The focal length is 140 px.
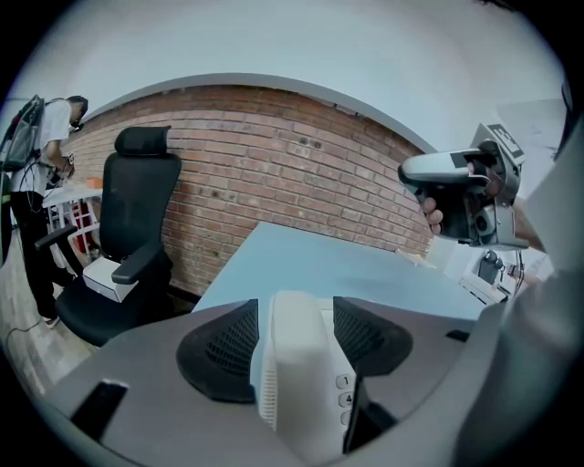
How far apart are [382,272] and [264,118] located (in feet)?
2.875

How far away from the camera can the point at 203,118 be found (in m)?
0.523

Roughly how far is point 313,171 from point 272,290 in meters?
0.585

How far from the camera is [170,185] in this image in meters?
0.478

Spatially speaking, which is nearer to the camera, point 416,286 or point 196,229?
point 416,286

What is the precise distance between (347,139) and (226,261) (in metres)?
0.957

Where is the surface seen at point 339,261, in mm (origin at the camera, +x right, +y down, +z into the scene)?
(170, 106, 490)

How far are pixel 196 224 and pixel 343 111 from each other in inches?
39.74

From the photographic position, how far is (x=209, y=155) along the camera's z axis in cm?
59.2

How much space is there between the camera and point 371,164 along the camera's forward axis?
25.23 inches

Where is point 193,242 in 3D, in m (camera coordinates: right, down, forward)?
(-0.606, 0.057, 0.728)

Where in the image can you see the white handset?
(289, 383)

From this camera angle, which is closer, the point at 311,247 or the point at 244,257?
the point at 244,257

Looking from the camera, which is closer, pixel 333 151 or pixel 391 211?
pixel 333 151

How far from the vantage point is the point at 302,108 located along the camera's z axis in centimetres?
54.4

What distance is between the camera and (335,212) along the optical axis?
28.10 inches

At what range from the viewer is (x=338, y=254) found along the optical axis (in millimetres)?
550

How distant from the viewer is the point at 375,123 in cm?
56.6
